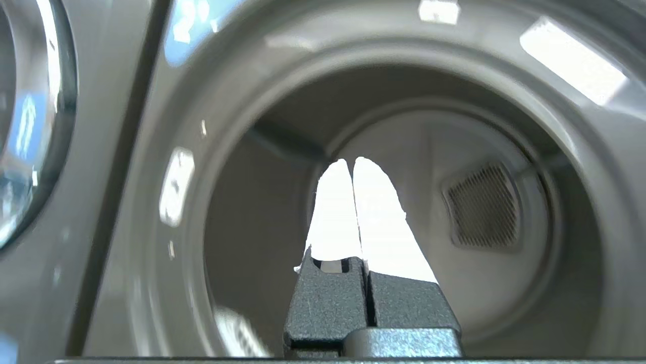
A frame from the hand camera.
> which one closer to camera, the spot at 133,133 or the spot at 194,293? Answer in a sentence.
Of the spot at 194,293 and the spot at 133,133, the one nearer the lens is the spot at 194,293.
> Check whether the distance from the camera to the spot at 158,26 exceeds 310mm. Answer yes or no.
yes
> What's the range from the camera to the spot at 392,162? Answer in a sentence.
The camera's distance to the spot at 392,162 comes out to 924mm.
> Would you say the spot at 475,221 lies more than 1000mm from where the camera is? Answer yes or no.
no
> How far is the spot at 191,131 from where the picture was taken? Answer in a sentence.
The depth of the spot at 191,131 is 387mm.
